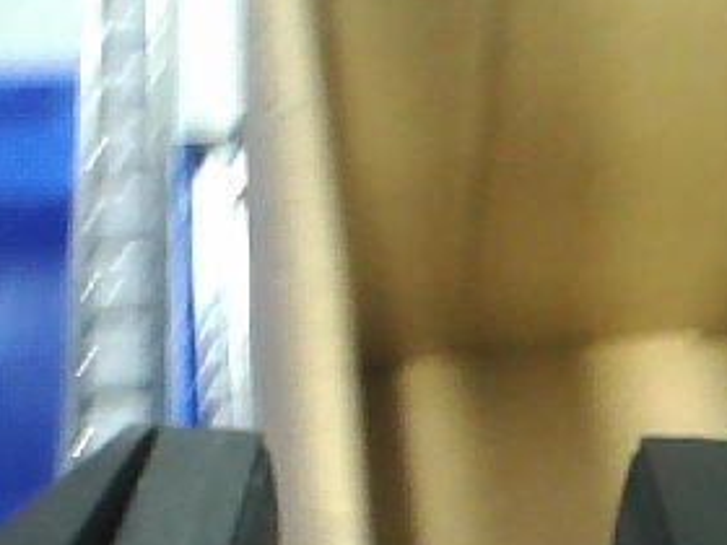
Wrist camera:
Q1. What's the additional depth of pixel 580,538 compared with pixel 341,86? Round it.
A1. 4 inches

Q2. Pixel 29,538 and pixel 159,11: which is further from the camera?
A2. Pixel 159,11

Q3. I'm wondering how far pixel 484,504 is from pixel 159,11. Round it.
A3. 12 inches

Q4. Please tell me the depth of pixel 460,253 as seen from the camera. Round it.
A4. 15 inches

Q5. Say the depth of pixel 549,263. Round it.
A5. 15 inches

